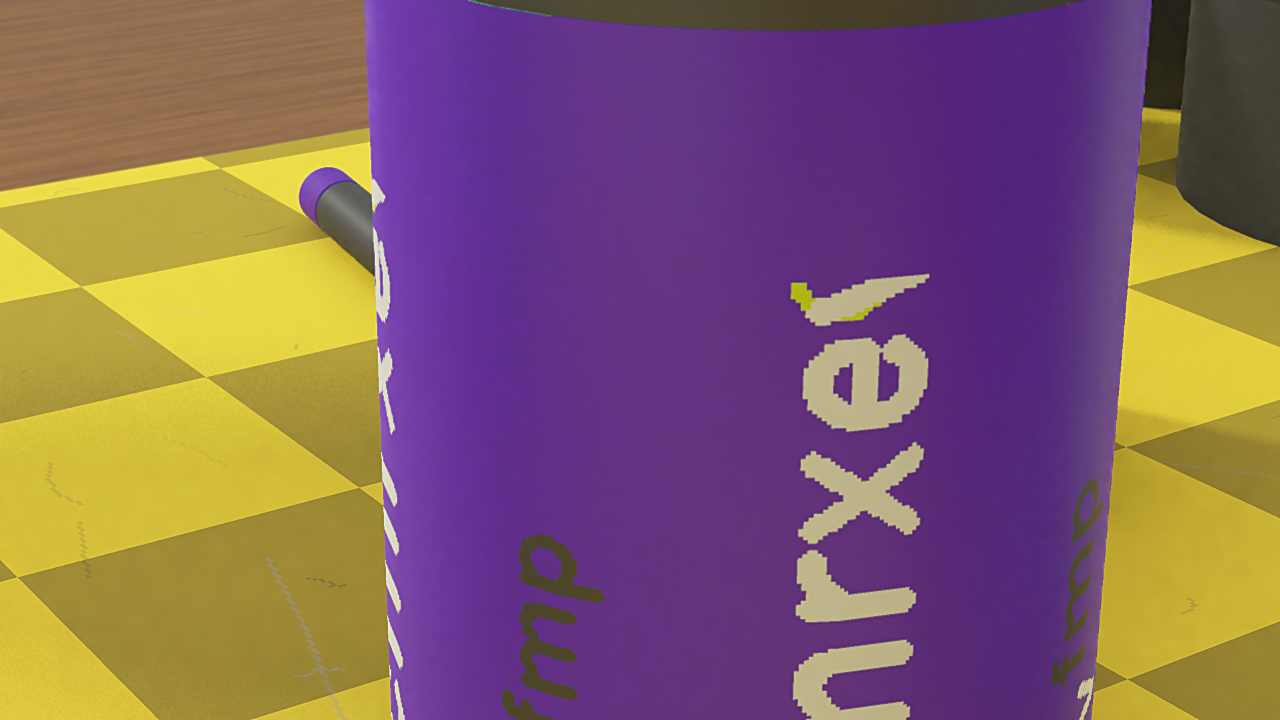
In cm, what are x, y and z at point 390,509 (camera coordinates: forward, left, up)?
(21.5, 2.2, -1.3)

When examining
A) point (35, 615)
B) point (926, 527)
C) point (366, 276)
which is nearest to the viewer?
point (926, 527)

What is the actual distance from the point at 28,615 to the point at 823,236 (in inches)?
5.25

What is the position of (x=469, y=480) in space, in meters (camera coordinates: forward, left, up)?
(0.199, 0.014, -0.010)

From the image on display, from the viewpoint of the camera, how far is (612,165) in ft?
0.594

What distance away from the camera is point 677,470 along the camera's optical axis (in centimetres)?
18.9

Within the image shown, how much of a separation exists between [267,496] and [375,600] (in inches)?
1.30

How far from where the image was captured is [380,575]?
28.7cm

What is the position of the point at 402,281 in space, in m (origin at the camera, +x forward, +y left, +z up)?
(0.201, 0.020, 0.007)

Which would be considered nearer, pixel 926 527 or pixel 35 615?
pixel 926 527

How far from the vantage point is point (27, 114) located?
2967 millimetres

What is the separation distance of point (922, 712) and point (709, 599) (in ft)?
0.070

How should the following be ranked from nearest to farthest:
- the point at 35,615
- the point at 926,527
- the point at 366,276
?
1. the point at 926,527
2. the point at 35,615
3. the point at 366,276

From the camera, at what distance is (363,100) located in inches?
119.47

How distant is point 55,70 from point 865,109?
3105 mm

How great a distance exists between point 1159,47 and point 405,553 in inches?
11.86

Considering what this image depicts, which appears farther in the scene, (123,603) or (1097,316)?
(123,603)

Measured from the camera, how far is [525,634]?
0.200m

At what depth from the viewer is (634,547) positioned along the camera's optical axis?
192 mm

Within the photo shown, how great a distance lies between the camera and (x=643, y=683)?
196mm

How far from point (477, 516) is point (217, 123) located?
279.6 cm

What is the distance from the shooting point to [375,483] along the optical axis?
0.312m
